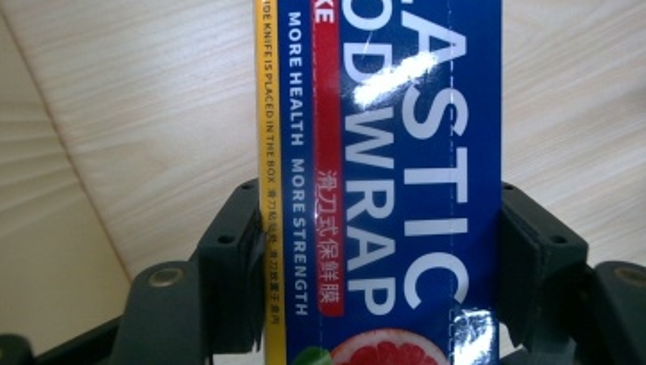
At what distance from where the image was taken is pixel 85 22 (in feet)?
0.714

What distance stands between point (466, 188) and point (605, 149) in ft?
0.912

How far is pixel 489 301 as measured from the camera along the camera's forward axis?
8.5 cm

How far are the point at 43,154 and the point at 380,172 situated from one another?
197mm

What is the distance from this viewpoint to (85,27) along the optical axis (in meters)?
0.218

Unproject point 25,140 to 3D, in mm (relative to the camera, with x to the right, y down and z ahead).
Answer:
(-144, -20, 191)

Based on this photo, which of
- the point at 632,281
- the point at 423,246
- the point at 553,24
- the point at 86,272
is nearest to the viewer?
the point at 632,281

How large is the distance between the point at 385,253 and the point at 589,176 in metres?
0.285

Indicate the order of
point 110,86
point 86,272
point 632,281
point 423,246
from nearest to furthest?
point 632,281 < point 423,246 < point 86,272 < point 110,86

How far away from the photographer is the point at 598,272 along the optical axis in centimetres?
6.6

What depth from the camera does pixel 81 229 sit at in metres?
0.213

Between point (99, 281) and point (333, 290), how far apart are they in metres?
0.180

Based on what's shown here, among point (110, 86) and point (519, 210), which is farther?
point (110, 86)

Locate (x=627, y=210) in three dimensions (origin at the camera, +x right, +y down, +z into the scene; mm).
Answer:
(246, 22, 304)

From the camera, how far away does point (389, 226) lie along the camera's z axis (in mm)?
84

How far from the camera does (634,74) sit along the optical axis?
0.281 metres

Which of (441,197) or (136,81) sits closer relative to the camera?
(441,197)

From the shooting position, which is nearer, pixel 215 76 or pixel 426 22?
pixel 426 22

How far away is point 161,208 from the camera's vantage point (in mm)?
244

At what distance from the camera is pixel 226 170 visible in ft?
0.805

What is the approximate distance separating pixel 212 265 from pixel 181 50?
0.191m

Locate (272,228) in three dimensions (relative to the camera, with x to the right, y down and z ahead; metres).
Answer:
(-0.011, 0.010, 0.084)

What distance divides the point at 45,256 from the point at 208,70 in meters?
0.127
